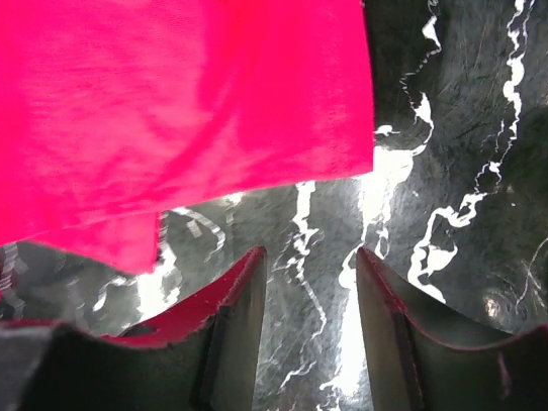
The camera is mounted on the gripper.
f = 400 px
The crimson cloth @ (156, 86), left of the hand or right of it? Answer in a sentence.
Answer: With the gripper as reference, the crimson cloth @ (156, 86) sits to the left.
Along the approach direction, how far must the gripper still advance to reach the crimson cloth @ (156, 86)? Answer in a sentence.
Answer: To be level with the crimson cloth @ (156, 86), the gripper must still advance 8.5 centimeters.
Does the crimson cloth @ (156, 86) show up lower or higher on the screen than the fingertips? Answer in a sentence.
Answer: The crimson cloth @ (156, 86) is higher in the photo.
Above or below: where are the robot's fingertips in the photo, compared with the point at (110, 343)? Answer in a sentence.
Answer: In the photo, the robot's fingertips are above the point at (110, 343).
